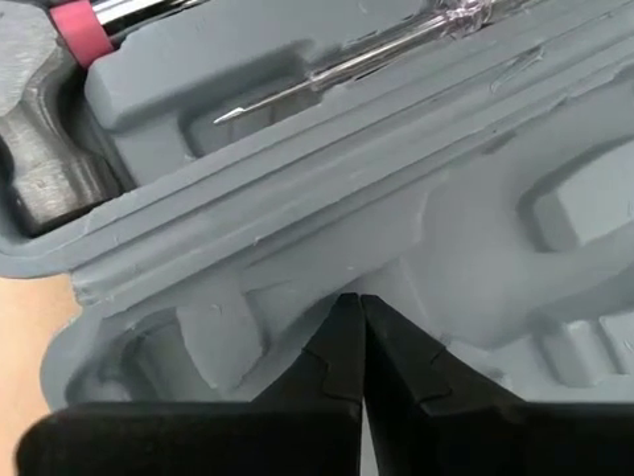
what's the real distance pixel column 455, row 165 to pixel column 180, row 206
distance from pixel column 455, row 165 to pixel column 180, row 206 is roughly 7.2cm
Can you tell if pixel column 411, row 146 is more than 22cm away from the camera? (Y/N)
N
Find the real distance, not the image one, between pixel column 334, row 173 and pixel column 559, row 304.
Pixel column 334, row 173 and pixel column 559, row 304 are 8.0cm apart.
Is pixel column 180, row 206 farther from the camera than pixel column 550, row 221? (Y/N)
N
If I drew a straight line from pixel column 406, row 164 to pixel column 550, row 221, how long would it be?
The segment joining pixel column 406, row 164 and pixel column 550, row 221 has a length of 5.1cm.
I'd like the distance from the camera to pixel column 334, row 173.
Along the camera's viewing axis, pixel column 334, row 173 is 9.7cm out.
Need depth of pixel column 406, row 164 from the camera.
Measured from the camera, pixel column 406, row 164 is 10.0cm away.
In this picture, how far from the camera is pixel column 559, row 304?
From the lens, pixel column 559, row 304 is about 12.4cm away.
